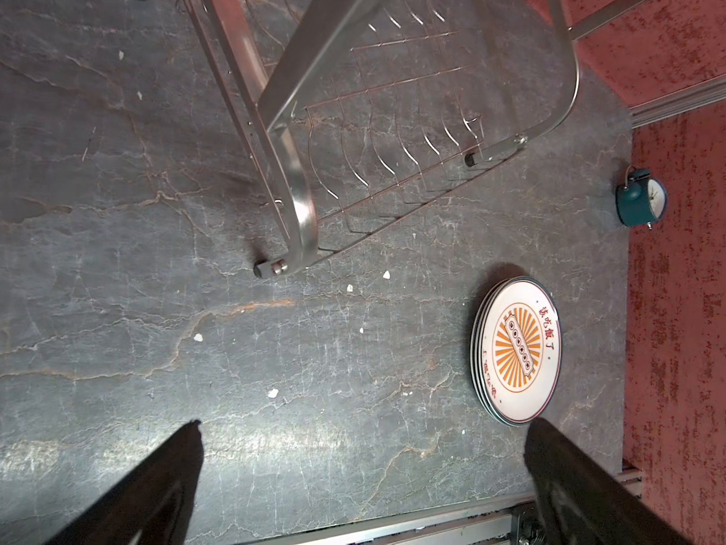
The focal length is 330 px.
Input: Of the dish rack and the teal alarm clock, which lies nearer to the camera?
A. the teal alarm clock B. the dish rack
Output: B.
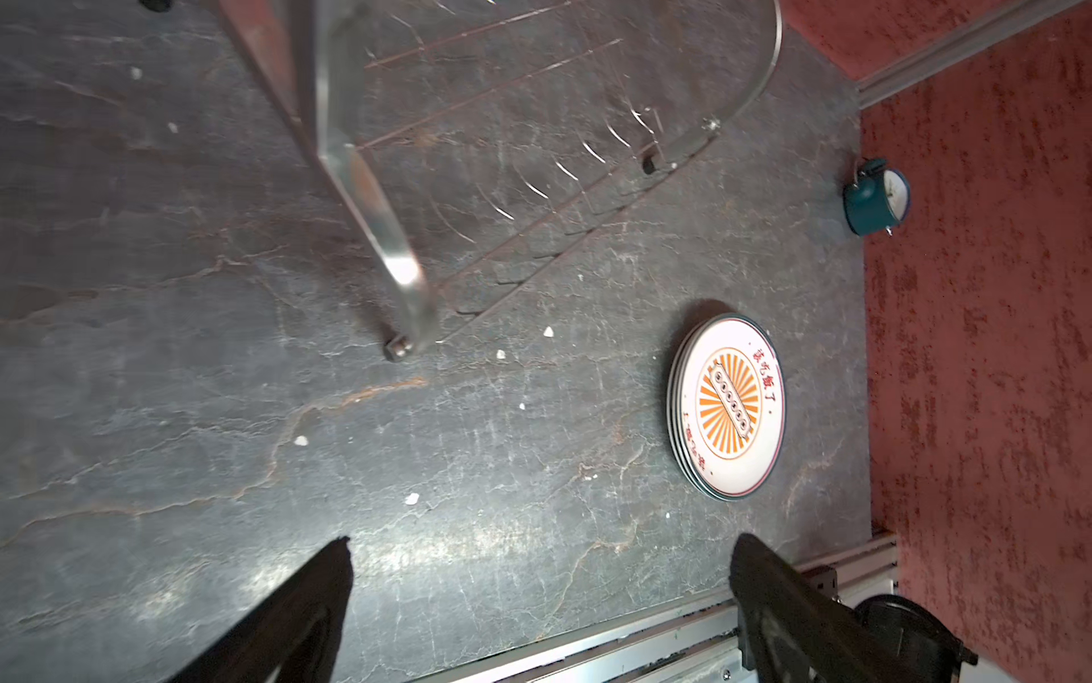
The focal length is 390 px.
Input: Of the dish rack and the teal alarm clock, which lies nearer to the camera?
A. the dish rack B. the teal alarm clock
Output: A.
